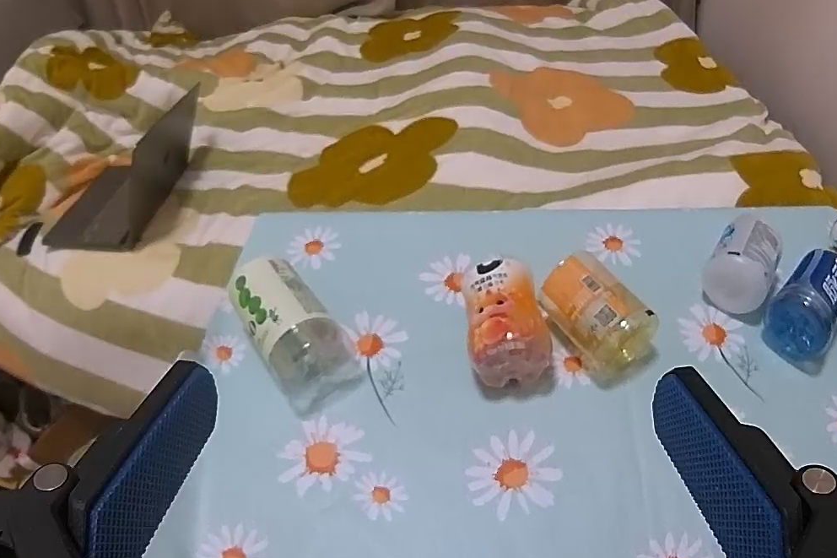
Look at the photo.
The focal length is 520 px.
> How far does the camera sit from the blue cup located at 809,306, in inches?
12.8 inches, roughly.
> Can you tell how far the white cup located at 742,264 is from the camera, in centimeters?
36.9 centimeters or so.
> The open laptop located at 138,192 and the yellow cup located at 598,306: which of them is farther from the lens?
The open laptop is further away.
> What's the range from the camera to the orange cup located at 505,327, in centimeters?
Somewhere near 34.3 centimeters.
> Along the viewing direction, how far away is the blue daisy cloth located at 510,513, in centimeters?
Maybe 29.6 centimeters.
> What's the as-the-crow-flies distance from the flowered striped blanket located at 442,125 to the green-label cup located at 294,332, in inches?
Looks like 24.8 inches.
